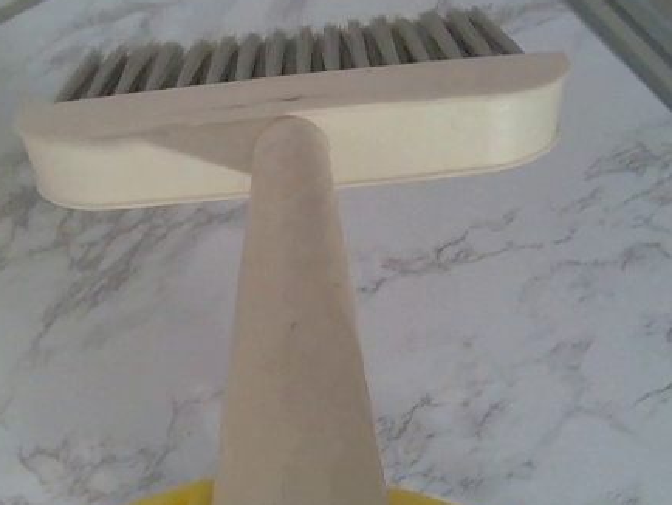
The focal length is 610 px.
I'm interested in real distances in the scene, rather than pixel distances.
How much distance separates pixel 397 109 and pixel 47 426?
277 mm

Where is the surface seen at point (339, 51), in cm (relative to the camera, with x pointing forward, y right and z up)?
(19.8, 0.1, 6.4)

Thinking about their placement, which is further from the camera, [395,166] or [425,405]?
[425,405]

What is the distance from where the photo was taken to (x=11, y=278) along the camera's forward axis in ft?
1.218

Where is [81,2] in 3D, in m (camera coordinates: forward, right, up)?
(0.465, -0.196, 0.193)

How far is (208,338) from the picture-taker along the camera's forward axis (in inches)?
13.23

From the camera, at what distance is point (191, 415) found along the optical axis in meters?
0.319

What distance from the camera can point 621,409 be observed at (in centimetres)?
29.2

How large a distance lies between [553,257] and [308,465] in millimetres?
277

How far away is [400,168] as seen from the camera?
6.79 inches

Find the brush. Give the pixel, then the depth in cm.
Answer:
[287, 137], 15.2 cm

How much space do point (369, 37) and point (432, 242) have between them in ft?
0.514

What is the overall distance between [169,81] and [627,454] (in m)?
0.255

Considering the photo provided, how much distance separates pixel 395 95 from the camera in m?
0.163

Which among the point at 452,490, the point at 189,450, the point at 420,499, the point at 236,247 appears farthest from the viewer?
the point at 236,247

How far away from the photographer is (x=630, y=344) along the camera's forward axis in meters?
0.304

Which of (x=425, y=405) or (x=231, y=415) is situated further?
(x=425, y=405)

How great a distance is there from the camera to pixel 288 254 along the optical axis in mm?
113
